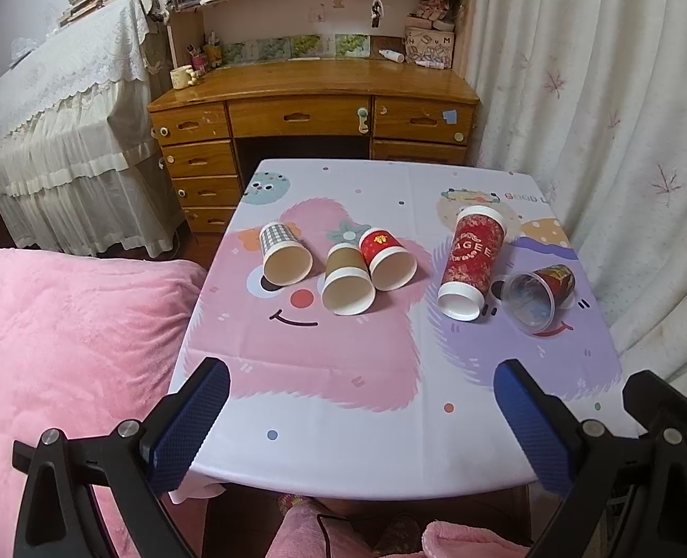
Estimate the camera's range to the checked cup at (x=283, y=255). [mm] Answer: 474mm from the camera.
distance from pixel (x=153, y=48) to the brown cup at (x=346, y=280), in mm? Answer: That's roughly 1388mm.
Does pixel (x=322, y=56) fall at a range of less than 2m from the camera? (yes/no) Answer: Yes.
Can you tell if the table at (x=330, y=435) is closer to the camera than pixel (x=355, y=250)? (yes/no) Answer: Yes.
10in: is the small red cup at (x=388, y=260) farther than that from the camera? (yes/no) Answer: Yes.
